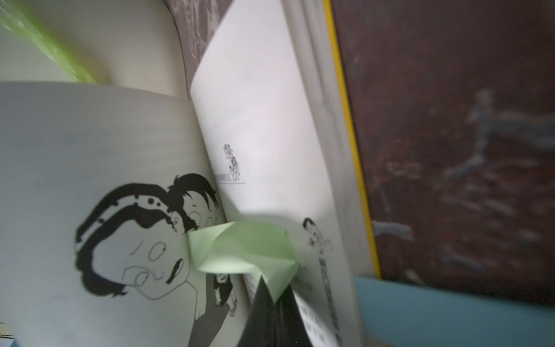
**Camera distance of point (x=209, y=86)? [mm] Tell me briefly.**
Estimated at 107 millimeters.

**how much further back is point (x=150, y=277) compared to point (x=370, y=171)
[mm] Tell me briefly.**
Close to 38 millimeters.

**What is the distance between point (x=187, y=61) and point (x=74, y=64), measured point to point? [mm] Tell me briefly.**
Around 88 millimeters.

